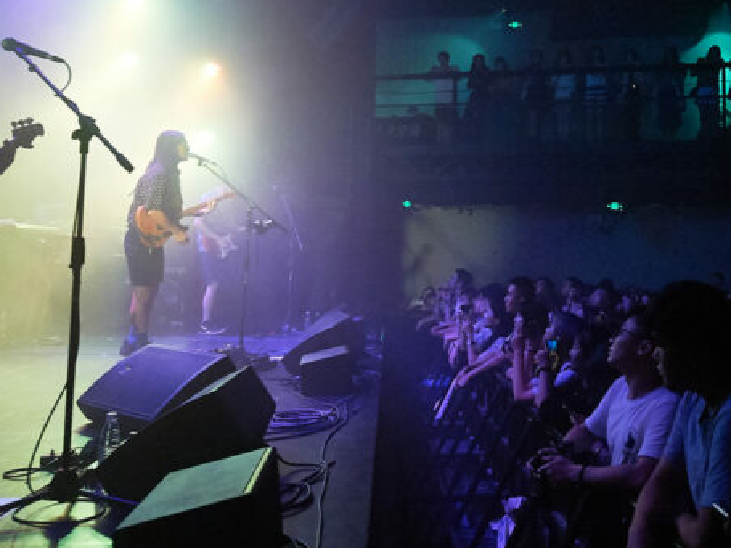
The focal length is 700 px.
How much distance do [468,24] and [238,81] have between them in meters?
6.04

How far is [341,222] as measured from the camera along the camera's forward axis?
502 inches

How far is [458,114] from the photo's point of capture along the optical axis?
1263 cm

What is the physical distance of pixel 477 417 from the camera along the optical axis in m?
6.77

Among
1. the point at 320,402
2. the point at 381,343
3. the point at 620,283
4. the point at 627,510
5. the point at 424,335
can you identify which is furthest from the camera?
the point at 620,283

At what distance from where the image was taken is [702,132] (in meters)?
10.7

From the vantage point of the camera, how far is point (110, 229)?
10545 mm

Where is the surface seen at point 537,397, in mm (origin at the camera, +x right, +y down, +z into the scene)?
(1121, 787, 4440)

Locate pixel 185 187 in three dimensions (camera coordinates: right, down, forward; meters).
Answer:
(-2.78, -1.47, 12.33)

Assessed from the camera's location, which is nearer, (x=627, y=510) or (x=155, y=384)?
(x=627, y=510)

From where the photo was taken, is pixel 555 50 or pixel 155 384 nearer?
pixel 155 384

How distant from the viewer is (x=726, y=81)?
11716 millimetres

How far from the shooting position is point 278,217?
12129mm

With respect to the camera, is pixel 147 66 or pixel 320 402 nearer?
pixel 320 402

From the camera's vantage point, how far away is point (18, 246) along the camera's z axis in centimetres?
894

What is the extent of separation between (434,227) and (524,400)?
10.9m

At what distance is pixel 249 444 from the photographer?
3.16 m

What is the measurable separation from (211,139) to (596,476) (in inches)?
427

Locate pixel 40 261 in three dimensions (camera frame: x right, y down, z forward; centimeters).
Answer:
(-358, -21, 914)

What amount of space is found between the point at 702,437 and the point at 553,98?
10481 mm

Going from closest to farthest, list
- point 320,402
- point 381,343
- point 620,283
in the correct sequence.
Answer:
point 320,402, point 381,343, point 620,283

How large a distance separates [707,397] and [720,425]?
0.47 ft

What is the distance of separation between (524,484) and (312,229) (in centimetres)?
936
